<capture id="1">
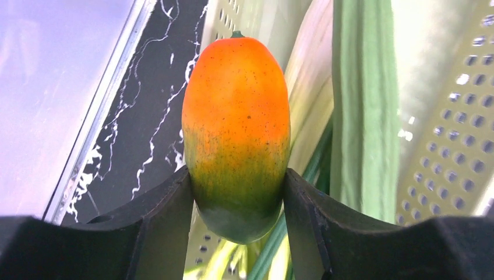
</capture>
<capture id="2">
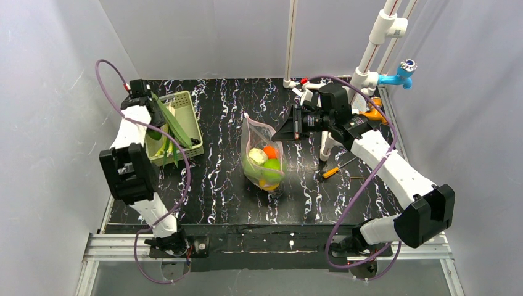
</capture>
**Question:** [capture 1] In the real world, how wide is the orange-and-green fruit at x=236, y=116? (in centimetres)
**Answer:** approximately 5.1cm

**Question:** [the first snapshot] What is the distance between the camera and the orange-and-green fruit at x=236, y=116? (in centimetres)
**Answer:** approximately 10.7cm

